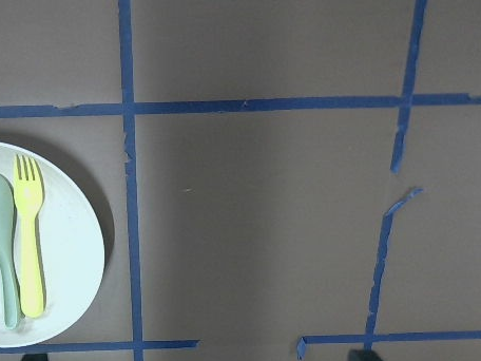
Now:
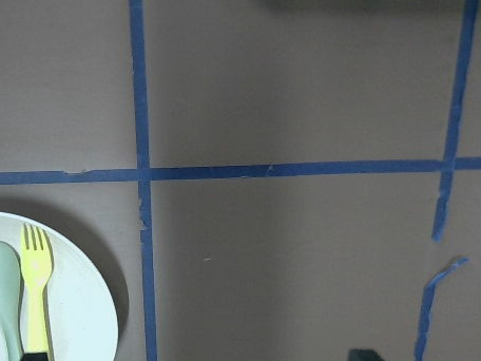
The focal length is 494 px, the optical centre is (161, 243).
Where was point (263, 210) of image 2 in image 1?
[238, 143]
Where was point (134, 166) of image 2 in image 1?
[119, 100]
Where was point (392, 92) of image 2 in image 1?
[356, 32]
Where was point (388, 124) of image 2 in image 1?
[352, 62]
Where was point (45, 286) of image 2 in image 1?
[37, 215]
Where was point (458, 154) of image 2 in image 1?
[415, 91]
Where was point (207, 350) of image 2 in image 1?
[187, 277]
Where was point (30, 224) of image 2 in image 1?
[22, 154]
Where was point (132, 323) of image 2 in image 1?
[117, 251]
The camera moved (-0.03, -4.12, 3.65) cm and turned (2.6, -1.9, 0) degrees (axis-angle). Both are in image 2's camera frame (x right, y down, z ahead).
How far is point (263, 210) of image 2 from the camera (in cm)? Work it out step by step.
Same point in image 1: (238, 143)
Lens distortion: small
With the camera's turn undone = (238, 143) rotated by (-2.6, 1.9, 0) degrees = (254, 166)
Shift in y = 166 − 210 = -44 px
Pixels from centre = 166 − 243 = -77 px
Depth = (focal length × move down − pixels from centre × move ahead) / shift = (494 × (-4.12) − (-77) × 3.65) / (-44) = (-2035.28 − (-281.05)) / (-44) = -1754.23 / (-44) = 39.9 cm
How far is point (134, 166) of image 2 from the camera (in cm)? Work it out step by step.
Same point in image 1: (119, 100)
Lens distortion: small
With the camera's turn undone = (119, 100) rotated by (-2.6, 1.9, 0) degrees = (136, 124)
Shift in y = 124 − 166 = -42 px
Pixels from centre = 124 − 243 = -119 px
Depth = (focal length × move down − pixels from centre × move ahead) / shift = (494 × (-4.12) − (-119) × 3.65) / (-42) = (-2035.28 − (-434.35)) / (-42) = -1600.93 / (-42) = 38.1 cm
